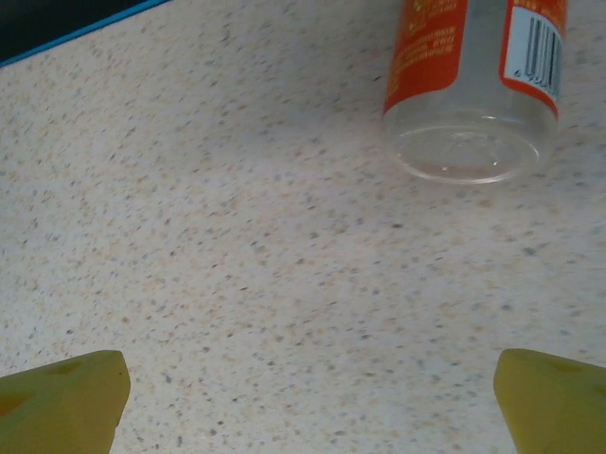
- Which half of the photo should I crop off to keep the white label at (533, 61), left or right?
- Left.
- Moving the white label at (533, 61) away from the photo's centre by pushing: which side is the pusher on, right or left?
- Left.
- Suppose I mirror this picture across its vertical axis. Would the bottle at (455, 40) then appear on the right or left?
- Left.
